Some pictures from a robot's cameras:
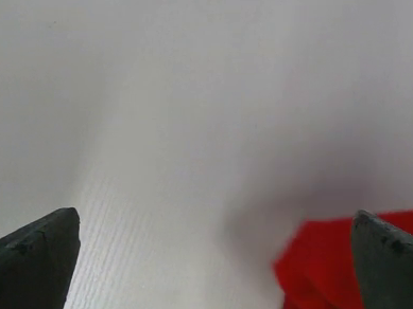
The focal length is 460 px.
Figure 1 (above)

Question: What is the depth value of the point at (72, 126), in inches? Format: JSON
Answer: {"estimate_in": 13.7}

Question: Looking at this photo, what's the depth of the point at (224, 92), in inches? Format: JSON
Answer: {"estimate_in": 16.0}

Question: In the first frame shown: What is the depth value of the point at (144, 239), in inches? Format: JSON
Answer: {"estimate_in": 14.4}

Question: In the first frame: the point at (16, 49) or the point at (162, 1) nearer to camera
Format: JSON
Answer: {"estimate": "point at (16, 49)"}

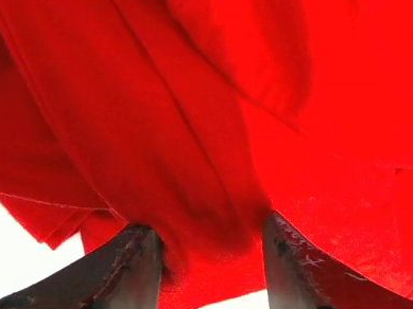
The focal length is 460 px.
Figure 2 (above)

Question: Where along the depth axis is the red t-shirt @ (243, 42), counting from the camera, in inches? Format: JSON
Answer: {"estimate_in": 5.0}

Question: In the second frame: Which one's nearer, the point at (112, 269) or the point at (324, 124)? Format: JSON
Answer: {"estimate": "point at (112, 269)"}

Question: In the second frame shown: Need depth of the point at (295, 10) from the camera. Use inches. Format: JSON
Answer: {"estimate_in": 4.8}

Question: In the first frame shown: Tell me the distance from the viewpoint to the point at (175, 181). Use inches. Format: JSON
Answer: {"estimate_in": 15.0}

